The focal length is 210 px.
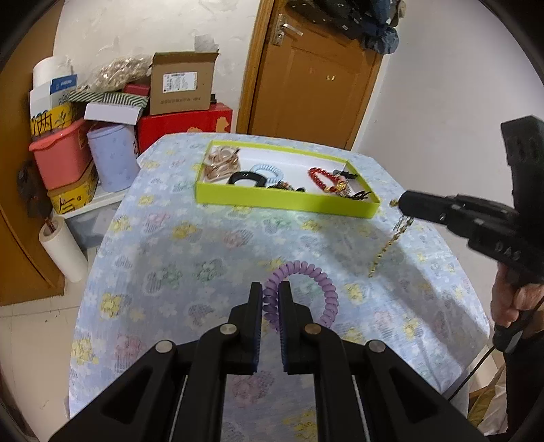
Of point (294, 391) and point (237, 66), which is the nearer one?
point (294, 391)

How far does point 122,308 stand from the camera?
5.81 inches

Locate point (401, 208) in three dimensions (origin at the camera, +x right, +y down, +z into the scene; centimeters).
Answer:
(10.7, -2.0, 14.4)

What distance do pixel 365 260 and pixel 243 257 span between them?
0.505ft

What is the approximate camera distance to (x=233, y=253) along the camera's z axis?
220 mm

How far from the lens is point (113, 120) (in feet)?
1.534

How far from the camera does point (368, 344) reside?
0.213 feet

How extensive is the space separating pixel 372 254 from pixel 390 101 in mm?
1422

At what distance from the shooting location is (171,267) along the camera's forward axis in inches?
7.55

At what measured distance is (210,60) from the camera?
0.553 metres

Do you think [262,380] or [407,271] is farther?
[407,271]

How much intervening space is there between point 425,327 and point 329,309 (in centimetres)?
18.2

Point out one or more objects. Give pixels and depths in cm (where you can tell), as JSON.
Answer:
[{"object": "pink plastic tub", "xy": [60, 156]}, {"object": "table", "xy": [177, 238], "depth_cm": 21.9}, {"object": "cardboard box", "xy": [184, 85], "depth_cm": 59.1}, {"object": "purple coil hair tie", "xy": [306, 272]}]

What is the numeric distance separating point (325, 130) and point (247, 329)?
1.376m

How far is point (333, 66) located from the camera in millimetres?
867

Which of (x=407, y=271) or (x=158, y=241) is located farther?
(x=407, y=271)

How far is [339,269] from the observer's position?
0.231 m

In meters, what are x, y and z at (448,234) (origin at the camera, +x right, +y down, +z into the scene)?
(1.014, 0.002, 0.861)
